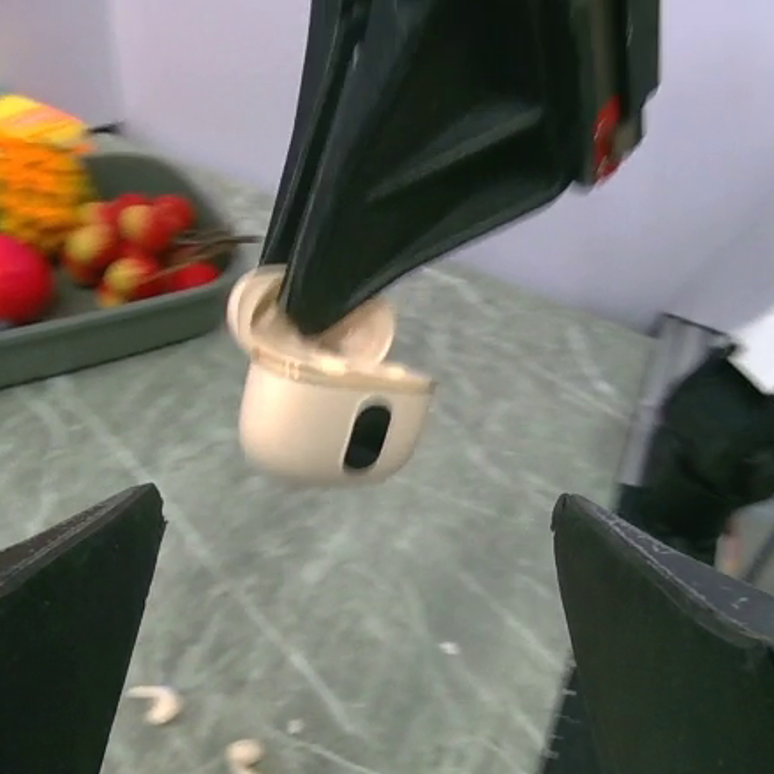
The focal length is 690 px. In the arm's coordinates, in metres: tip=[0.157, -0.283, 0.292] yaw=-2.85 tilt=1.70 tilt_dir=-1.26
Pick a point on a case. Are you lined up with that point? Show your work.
Case: pixel (328, 399)
Going straight down, the gripper lands: below the image
Error right in the image ~ -0.008 m
Error up in the image ~ 0.021 m
Image right, in the arm's axes = (cos(yaw), sin(yaw)) = (cos(-2.85), sin(-2.85)) = (-0.958, -0.287)
Image up, in the arm's axes = (-sin(yaw), cos(yaw)) = (0.287, -0.958)
Move = error right * image right + error up * image up = -0.008 * (-0.958, -0.287) + 0.021 * (0.287, -0.958) = (0.014, -0.018) m
New position = tip + move = (0.157, -0.283) + (0.014, -0.018) = (0.171, -0.301) m
Length of the move = sqrt(0.014**2 + (-0.018)**2) = 0.023 m
Lined up (within 0.02 m)? 0.023 >= 0.02, so no
